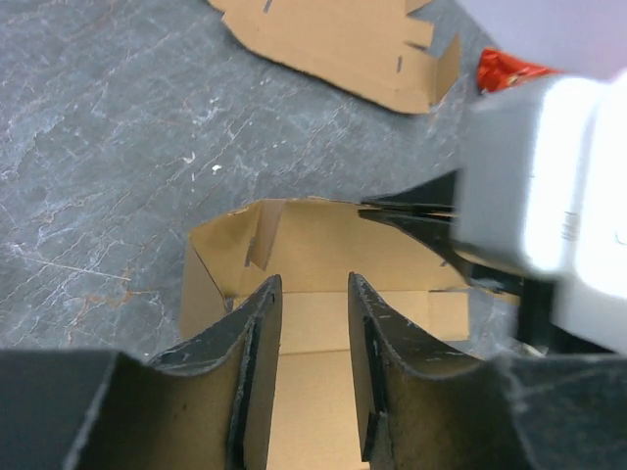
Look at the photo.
am i right that the surface at <248, 104> is further from camera than the surface at <328, 320>
(a) Yes (b) No
(a) Yes
Give the range difference of the surface at <548, 49> relative to the surface at <520, 213>.
(a) 50 centimeters (b) 99 centimeters (c) 25 centimeters
(a) 50 centimeters
Give me the depth of the surface at <53, 201>.
(a) 29 centimeters (b) 60 centimeters (c) 14 centimeters (d) 123 centimeters
(a) 29 centimeters
Please tell me the depth of the surface at <111, 175> as seen from the camera.
(a) 21 centimeters (b) 31 centimeters
(b) 31 centimeters
Work out how far the surface at <326, 362> is from the camera's viewpoint.
(a) 68 centimeters (b) 31 centimeters (c) 149 centimeters
(b) 31 centimeters
The surface at <248, 104> from the surface at <328, 320>, distance?
(a) 23 centimeters (b) 122 centimeters (c) 40 centimeters (d) 70 centimeters
(a) 23 centimeters
Say how far the surface at <111, 175> is from the surface at <53, 201>.
(a) 5 centimeters (b) 3 centimeters
(a) 5 centimeters
